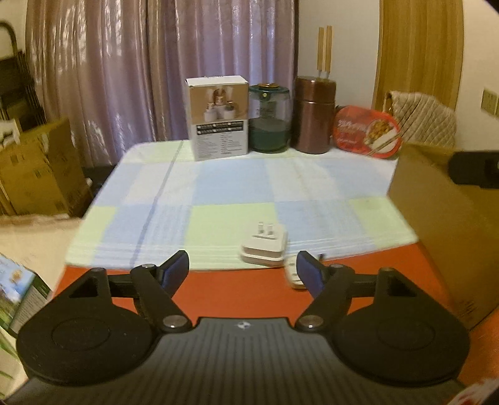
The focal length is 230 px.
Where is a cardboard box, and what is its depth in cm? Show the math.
Pixel: (215, 102)
Edges: (186, 119), (247, 116)
Size in pixels = √((247 - 186)² + (119 - 116)²) = 61 px
Actual size ≈ 13.7 cm
Depth = focal length · actual size / size in pixels = 230 · 13.7 / 61 = 51.7 cm
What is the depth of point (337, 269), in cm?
9.6
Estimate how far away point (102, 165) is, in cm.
147.7
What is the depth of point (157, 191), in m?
0.445
